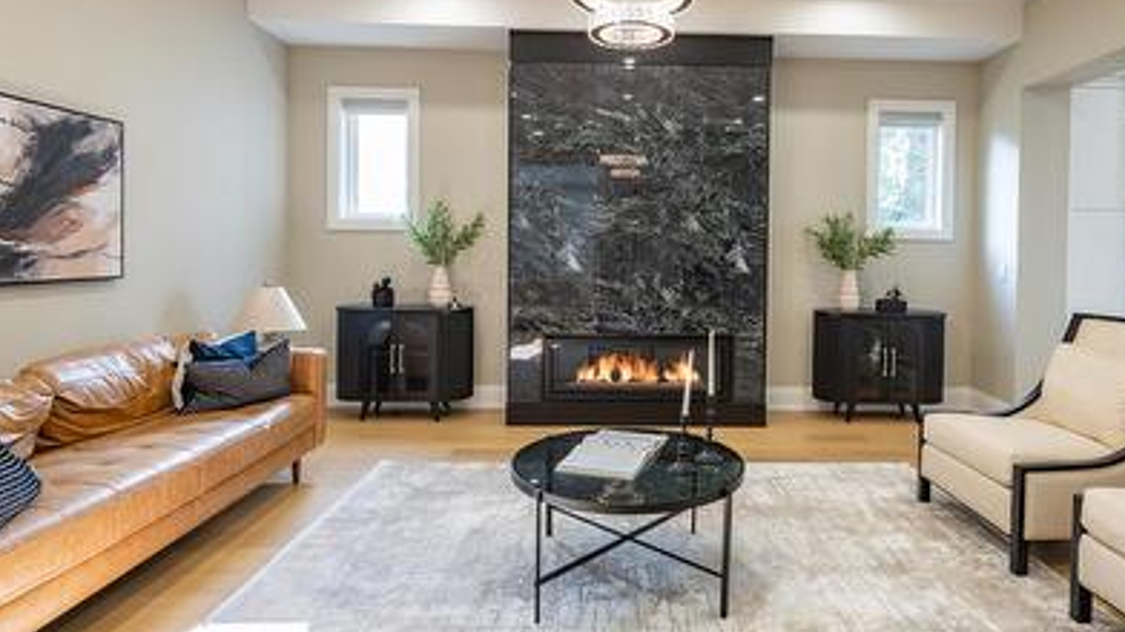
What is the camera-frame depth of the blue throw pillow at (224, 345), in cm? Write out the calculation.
Edge pixels: (190, 353), (259, 344)
Actual span across the view ≈ 38.2 cm
Apparent span = √((259 − 190)² + (353 − 344)²) = 70 px
Focal length ≈ 680 px
Distance from the camera = focal length × actual span ÷ apparent span = 680 × 38.2 ÷ 70 = 371.1 cm
